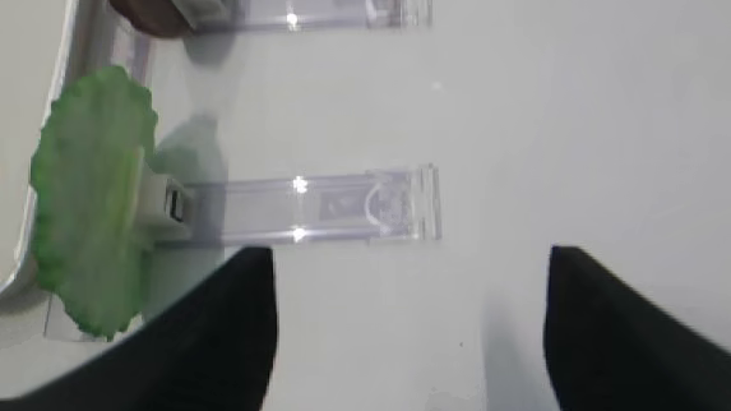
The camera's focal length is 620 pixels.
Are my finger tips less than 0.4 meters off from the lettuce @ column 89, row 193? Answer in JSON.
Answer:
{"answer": true}
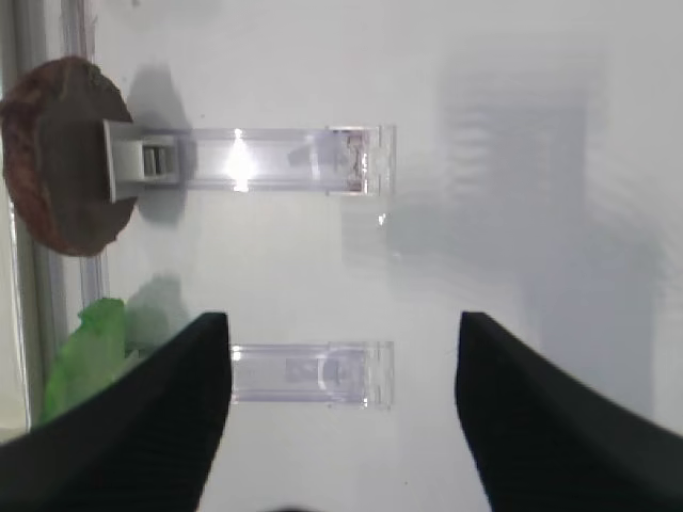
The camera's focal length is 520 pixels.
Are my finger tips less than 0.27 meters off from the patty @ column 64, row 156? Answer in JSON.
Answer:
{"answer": true}
